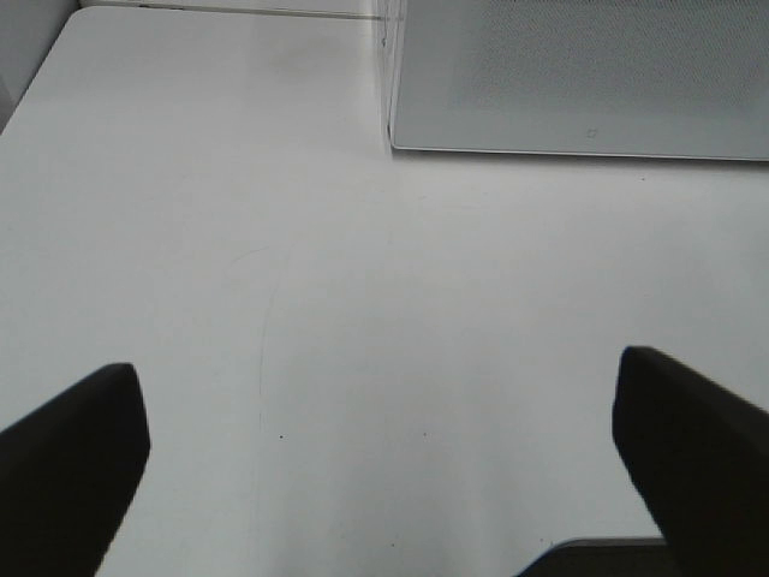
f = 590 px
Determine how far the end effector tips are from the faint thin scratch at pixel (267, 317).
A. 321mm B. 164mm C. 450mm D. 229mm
A. 321mm
